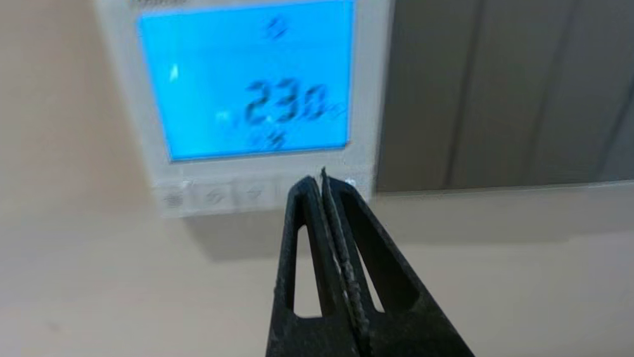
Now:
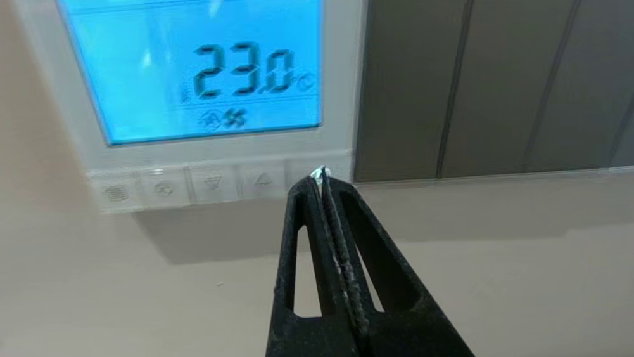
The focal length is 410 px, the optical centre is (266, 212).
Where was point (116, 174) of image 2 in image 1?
[176, 185]
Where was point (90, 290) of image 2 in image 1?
[140, 285]
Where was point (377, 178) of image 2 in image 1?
[394, 189]
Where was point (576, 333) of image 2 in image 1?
[581, 333]
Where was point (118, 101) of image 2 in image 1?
[182, 126]
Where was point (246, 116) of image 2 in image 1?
[286, 138]
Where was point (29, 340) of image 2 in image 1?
[83, 329]
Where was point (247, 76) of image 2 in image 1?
[288, 106]
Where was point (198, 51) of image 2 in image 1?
[250, 87]
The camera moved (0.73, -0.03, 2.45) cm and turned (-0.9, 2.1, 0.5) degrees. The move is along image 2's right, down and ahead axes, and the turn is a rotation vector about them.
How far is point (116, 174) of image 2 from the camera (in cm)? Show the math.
Same point in image 1: (176, 185)
Lens distortion: small
Corrected for the turn = (176, 185) rotated by (0.9, -2.1, -0.5) degrees = (160, 179)
Disparity in x = 160 - 116 = 44 px
Pixels from centre = 160 - 266 = -106 px
Depth = (focal length · move right - pixels from centre · move ahead) / disparity = (410 · 0.73 - (-106) · 2.45) / 44 = (299.3 - (-259.7)) / 44 = 559 / 44 = 12.7 cm
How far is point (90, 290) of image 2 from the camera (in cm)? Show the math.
Same point in image 1: (140, 285)
Lens distortion: small
Corrected for the turn = (140, 285) rotated by (0.9, -2.1, -0.5) degrees = (124, 280)
Disparity in x = 124 - 90 = 34 px
Pixels from centre = 124 - 266 = -142 px
Depth = (focal length · move right - pixels from centre · move ahead) / disparity = (410 · 0.73 - (-142) · 2.45) / 34 = (299.3 - (-347.9)) / 34 = 647.2 / 34 = 19.0 cm
